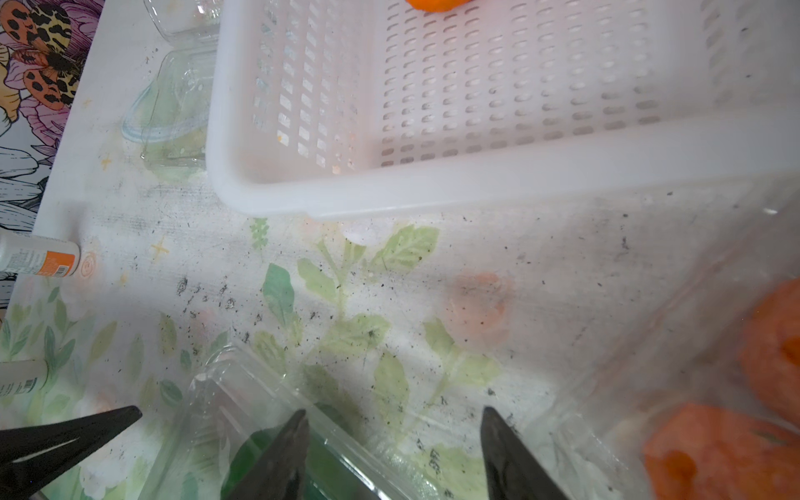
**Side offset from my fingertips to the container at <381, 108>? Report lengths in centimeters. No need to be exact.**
Left by 1 centimeter.

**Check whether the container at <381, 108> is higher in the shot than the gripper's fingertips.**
Yes.

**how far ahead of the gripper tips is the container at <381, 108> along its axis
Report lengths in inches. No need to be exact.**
Around 7 inches.

